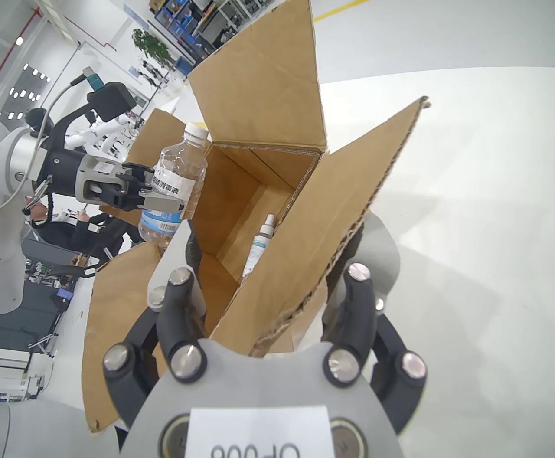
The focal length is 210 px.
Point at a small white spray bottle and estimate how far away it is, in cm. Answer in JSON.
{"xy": [261, 240], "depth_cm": 37.5}
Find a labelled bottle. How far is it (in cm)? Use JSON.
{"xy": [180, 171], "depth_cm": 27.0}
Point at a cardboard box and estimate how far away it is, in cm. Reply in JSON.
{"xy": [257, 91], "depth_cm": 22.2}
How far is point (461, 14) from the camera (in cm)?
98.3
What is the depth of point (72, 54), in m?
5.037
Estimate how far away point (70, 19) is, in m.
4.569
